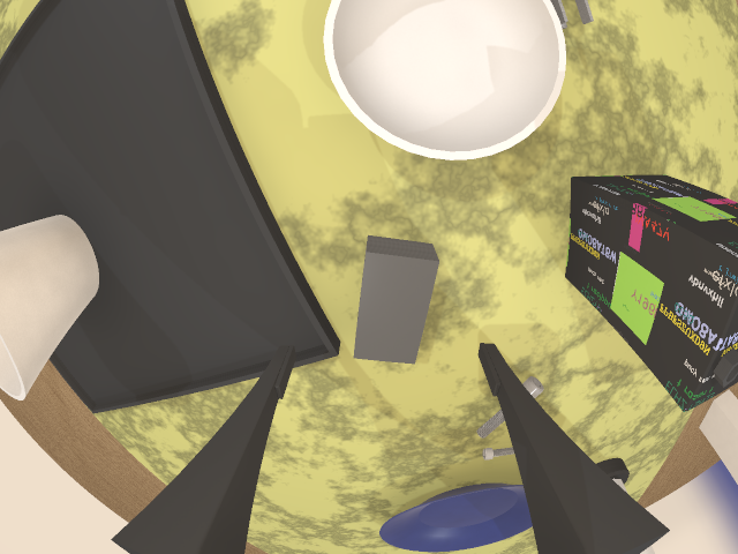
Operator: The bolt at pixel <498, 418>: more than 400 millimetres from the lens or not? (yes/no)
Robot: No
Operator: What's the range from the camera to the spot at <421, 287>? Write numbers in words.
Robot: One hundred thirty-three millimetres
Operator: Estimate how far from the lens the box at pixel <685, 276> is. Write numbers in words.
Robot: Sixty-four millimetres
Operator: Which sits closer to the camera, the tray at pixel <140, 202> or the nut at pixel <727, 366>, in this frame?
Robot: The nut
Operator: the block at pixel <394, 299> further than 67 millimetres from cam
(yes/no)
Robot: Yes
